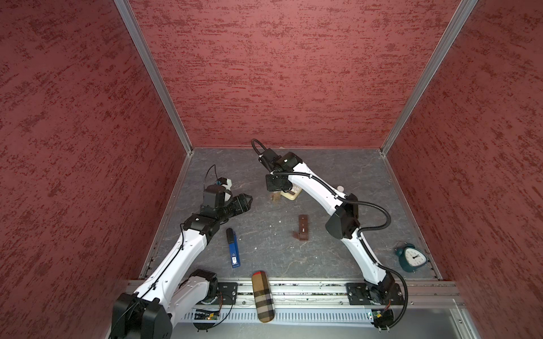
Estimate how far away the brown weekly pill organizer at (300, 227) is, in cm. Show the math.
Actual span ~ 11.4 cm
Edge pixels: (300, 214), (300, 240)
Span in the image = 240 - 214 = 26 px
Focal length ~ 200 px
Depth = focal length * actual span / span in the image = 200 * 11.4 / 26 = 87.7 cm
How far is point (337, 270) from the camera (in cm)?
81.7
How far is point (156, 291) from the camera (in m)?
0.418
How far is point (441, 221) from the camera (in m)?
0.845
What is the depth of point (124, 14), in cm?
73.0
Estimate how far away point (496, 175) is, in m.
0.631
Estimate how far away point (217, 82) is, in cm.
94.7
